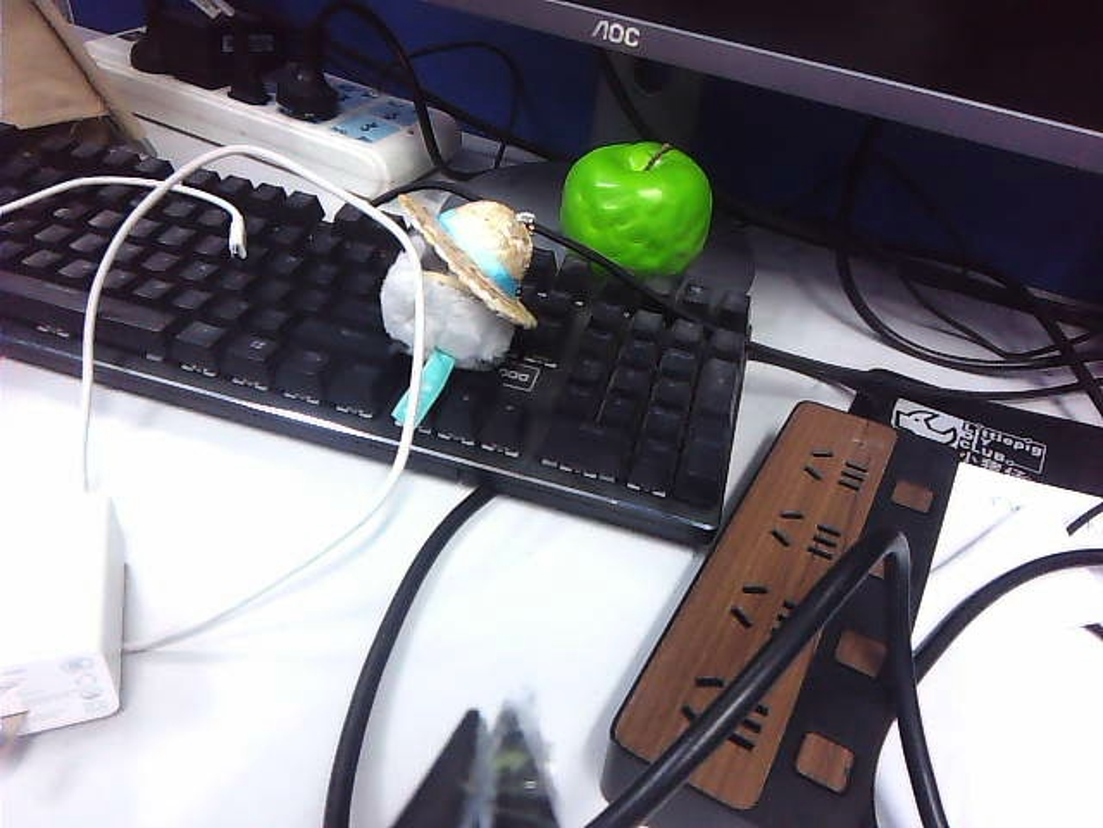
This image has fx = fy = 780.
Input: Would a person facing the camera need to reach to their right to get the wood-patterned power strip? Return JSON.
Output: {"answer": "no"}
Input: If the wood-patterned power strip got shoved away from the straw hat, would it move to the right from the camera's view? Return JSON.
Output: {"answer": "yes"}
